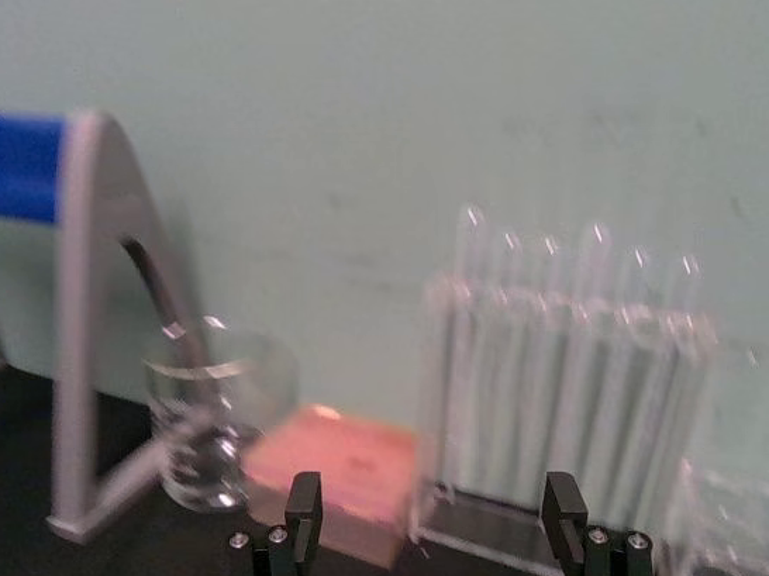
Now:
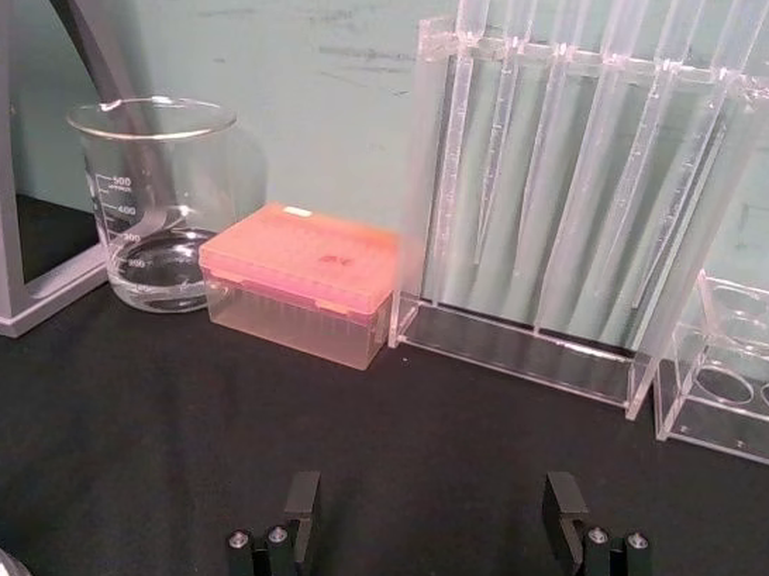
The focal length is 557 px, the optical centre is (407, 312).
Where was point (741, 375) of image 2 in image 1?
[736, 573]
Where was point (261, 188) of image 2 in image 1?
[294, 383]
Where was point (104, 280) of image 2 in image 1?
[158, 482]
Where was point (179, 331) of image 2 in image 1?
[222, 530]
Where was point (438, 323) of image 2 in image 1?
[454, 514]
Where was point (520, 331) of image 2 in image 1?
[529, 522]
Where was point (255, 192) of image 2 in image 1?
[289, 387]
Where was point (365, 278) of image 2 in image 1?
[387, 482]
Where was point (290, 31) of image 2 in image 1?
[321, 269]
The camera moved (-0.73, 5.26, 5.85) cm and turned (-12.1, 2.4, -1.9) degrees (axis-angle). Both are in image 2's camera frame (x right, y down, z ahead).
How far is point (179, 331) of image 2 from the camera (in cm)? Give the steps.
Match in image 1: (222, 530)
Lens distortion: small
Corrected for the turn = (222, 530) rotated by (12.1, -2.4, 1.9) degrees = (202, 399)
Disparity in y = 399 - 331 = 68 px
Pixels from centre = 399 - 312 = 87 px
Depth = (focal length * move down - pixels from centre * move ahead) / disparity = (557 * 5.26 - 87 * 5.85) / 68 = (2929.82 - 508.95) / 68 = 2420.87 / 68 = 35.6 cm
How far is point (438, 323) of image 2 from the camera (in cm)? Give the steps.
Match in image 1: (454, 514)
Lens distortion: small
Corrected for the turn = (454, 514) rotated by (12.1, -2.4, 1.9) degrees = (424, 389)
Disparity in y = 389 - 323 = 66 px
Pixels from centre = 389 - 312 = 77 px
Depth = (focal length * move down - pixels from centre * move ahead) / disparity = (557 * 5.26 - 77 * 5.85) / 66 = (2929.82 - 450.45) / 66 = 2479.37 / 66 = 37.6 cm
